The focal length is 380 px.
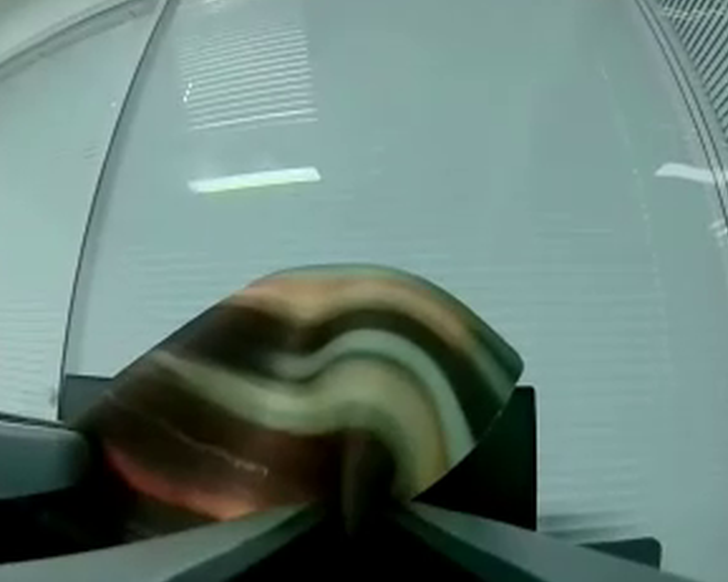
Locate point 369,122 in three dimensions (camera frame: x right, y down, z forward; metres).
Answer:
(0.009, -0.333, 0.725)

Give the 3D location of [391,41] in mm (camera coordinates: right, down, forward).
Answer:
(60, -556, 776)

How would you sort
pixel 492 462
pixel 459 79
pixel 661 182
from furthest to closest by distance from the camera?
pixel 459 79 → pixel 661 182 → pixel 492 462

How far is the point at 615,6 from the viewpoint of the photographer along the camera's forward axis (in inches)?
28.10

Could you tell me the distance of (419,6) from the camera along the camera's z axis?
797 mm

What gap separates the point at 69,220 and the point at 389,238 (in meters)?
0.792

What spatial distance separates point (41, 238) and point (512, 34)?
1.232 m

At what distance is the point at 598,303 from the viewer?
0.562 meters

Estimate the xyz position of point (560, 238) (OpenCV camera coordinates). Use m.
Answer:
(0.330, -0.093, 0.601)

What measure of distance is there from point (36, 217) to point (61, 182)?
0.120m

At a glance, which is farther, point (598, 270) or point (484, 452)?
point (598, 270)

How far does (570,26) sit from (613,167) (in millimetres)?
386

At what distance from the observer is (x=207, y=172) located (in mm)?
763

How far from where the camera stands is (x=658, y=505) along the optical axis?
457mm

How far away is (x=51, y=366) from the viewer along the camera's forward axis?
707 millimetres

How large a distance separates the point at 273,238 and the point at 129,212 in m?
0.377

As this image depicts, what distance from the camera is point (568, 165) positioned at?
2.073 feet

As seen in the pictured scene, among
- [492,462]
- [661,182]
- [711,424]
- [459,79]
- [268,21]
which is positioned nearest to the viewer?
[492,462]

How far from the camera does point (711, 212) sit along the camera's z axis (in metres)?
0.559

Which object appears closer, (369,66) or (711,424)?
(711,424)

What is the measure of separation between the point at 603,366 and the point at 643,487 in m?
0.207

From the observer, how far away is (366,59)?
2.534 ft

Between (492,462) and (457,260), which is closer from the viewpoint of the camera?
(492,462)
